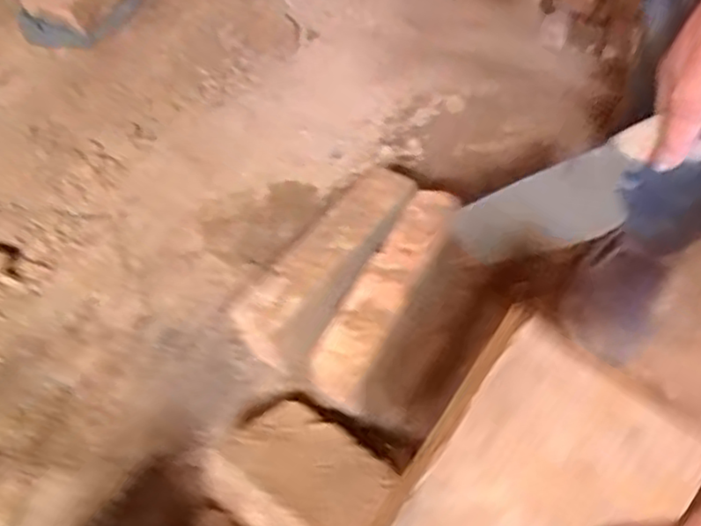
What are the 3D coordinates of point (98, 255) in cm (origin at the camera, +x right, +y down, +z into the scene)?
(-30.2, -0.9, 94.4)

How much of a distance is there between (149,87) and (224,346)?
48.4 centimetres

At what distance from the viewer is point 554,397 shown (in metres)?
0.286

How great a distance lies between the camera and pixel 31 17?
3.903 feet

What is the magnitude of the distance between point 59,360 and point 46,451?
104 mm

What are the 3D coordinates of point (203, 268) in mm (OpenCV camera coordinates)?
(-169, 7, 896)

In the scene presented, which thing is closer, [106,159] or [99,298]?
[99,298]

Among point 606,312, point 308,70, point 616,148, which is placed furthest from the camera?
point 308,70

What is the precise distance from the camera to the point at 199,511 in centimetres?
70.2

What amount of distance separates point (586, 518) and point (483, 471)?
0.163 ft

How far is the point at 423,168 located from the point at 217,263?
0.286 m

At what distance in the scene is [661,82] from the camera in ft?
1.485

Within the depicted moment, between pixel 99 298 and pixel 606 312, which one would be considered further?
pixel 99 298

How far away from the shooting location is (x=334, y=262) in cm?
73.6

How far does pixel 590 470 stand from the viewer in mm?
288

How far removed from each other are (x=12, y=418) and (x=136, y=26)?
65.3cm

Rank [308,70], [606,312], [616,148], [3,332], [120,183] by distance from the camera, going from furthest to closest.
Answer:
1. [308,70]
2. [120,183]
3. [3,332]
4. [606,312]
5. [616,148]

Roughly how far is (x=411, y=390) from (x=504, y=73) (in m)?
0.543

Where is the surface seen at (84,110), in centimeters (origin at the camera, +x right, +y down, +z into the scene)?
(-36.9, -21.6, 109.8)

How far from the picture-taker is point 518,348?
287 millimetres

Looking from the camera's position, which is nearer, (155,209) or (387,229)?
(387,229)

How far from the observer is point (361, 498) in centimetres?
63.5

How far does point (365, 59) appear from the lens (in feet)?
3.649
